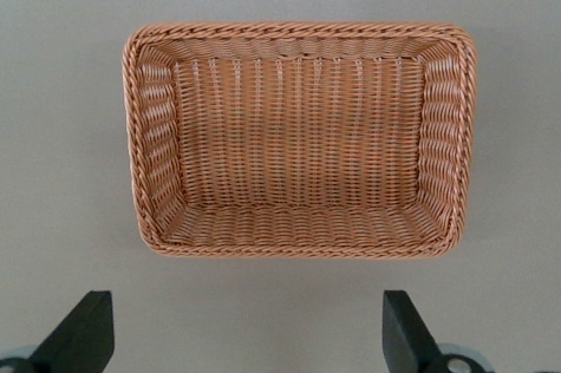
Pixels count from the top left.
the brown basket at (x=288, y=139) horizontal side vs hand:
right
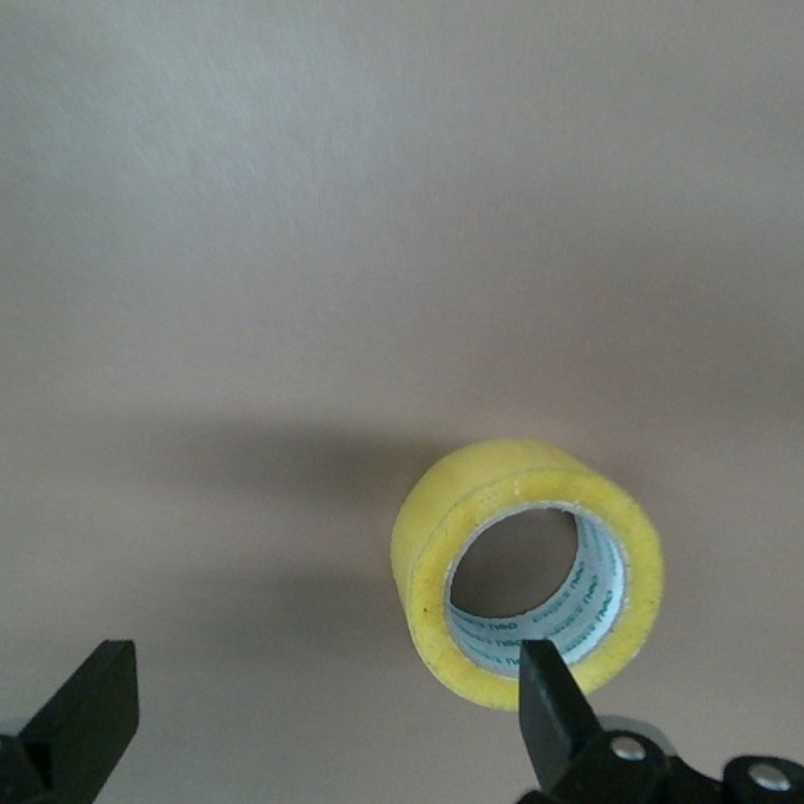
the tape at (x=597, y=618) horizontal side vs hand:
right
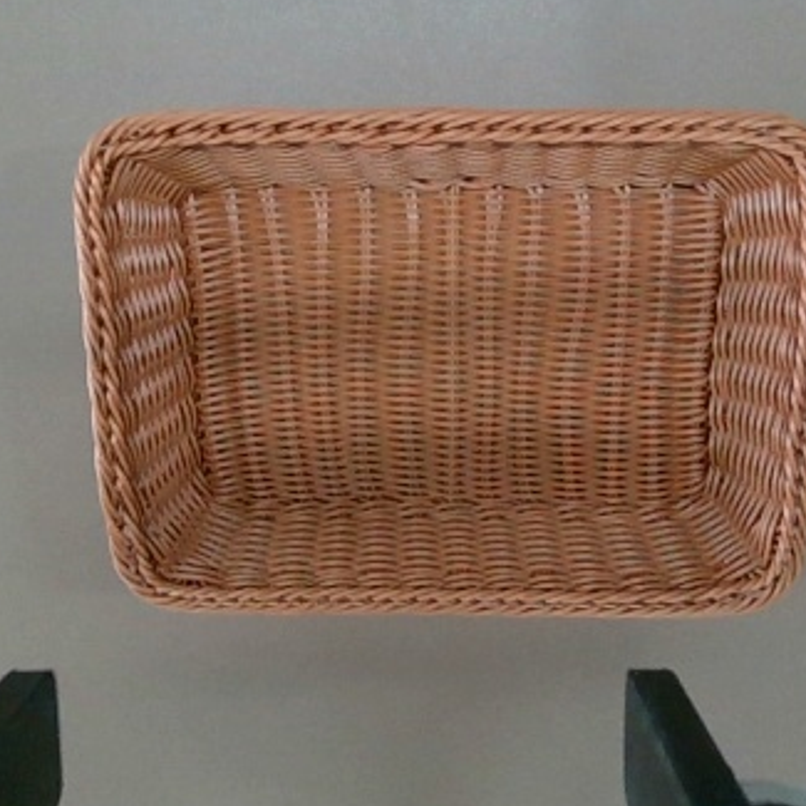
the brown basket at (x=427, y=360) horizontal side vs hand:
right
